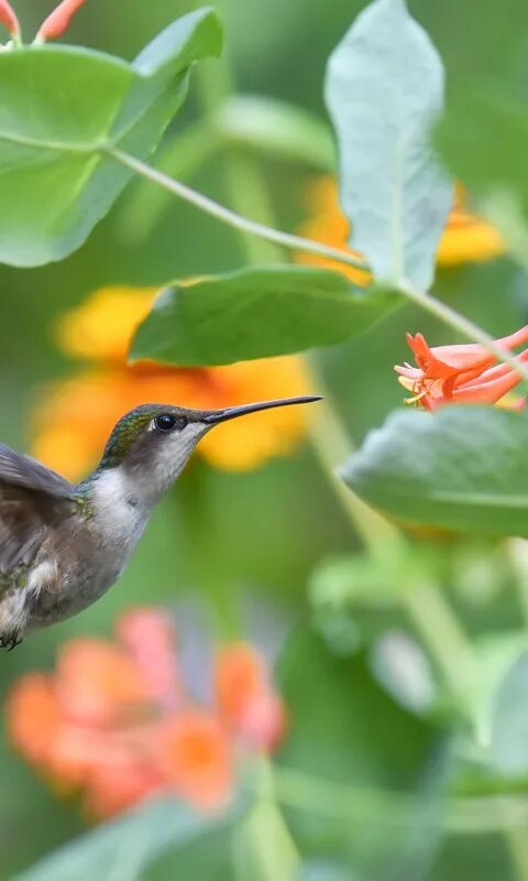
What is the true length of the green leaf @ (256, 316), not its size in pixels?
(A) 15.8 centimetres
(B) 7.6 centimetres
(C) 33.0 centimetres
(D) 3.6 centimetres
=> (D) 3.6 centimetres
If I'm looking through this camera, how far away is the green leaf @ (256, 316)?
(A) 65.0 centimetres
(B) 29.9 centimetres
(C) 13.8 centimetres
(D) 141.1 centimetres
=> (B) 29.9 centimetres
